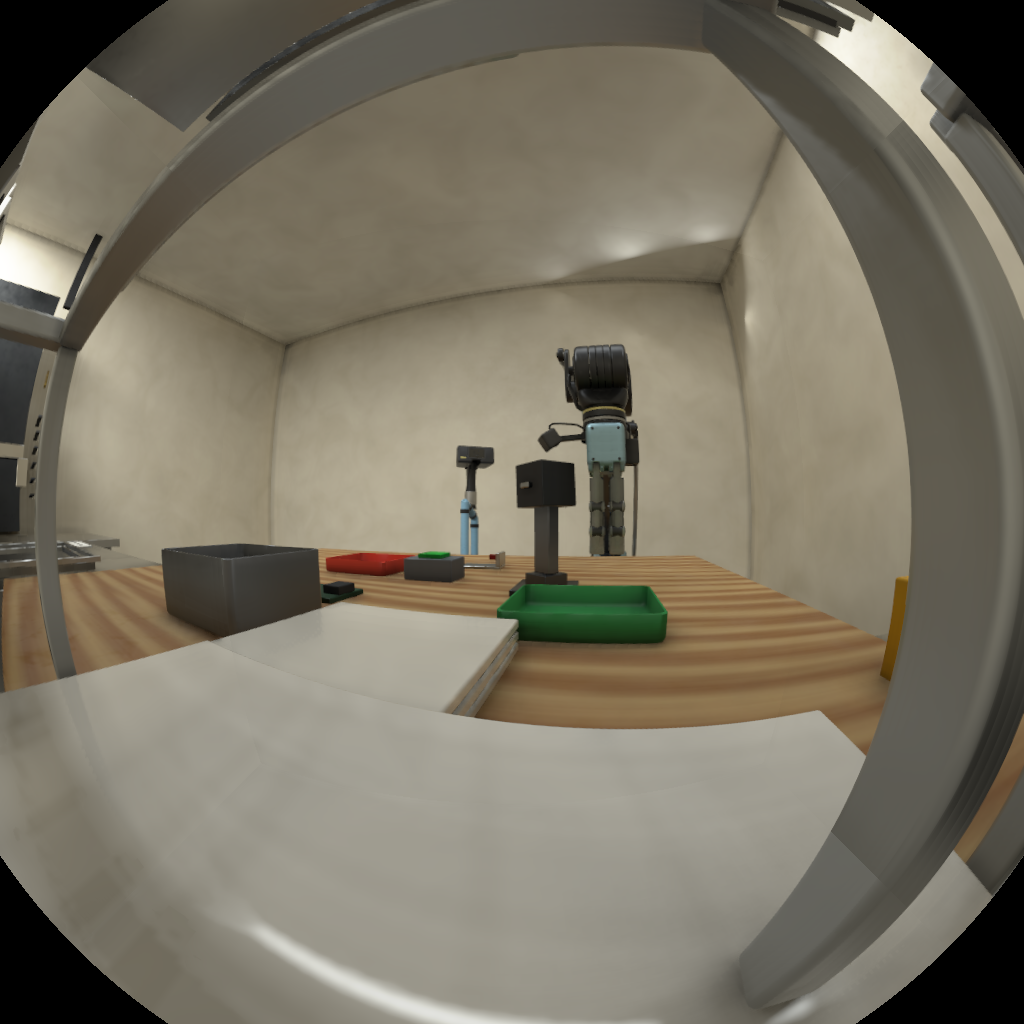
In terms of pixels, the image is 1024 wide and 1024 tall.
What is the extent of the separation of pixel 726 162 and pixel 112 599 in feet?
9.11

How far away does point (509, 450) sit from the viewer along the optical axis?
8.950 feet

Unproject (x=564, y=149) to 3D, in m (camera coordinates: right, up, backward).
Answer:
(0.275, 1.897, -1.271)

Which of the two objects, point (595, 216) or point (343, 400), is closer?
point (595, 216)

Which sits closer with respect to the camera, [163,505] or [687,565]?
[687,565]

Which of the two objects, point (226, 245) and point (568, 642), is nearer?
point (568, 642)

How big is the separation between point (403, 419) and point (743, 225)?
300.2 cm

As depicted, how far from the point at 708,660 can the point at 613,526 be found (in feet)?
0.89

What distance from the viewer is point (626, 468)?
2.53m

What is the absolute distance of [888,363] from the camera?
30.44 inches

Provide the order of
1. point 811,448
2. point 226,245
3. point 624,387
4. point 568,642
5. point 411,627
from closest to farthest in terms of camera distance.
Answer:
point 411,627 → point 568,642 → point 624,387 → point 811,448 → point 226,245

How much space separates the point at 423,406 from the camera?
9.500ft

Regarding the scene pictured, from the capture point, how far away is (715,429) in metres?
2.38

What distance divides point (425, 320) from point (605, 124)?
2.22 metres

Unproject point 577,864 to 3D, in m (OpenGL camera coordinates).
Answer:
(0.012, -0.063, -0.044)

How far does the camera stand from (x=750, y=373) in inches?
83.76

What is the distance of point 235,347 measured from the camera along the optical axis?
2.65 m

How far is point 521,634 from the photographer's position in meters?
0.31

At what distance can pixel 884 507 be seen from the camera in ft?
2.96

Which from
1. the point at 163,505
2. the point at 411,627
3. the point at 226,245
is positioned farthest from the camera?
the point at 163,505

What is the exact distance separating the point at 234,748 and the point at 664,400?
2818mm

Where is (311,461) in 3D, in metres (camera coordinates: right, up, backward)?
(-1.910, 0.481, -3.170)

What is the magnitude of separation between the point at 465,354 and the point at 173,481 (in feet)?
8.85
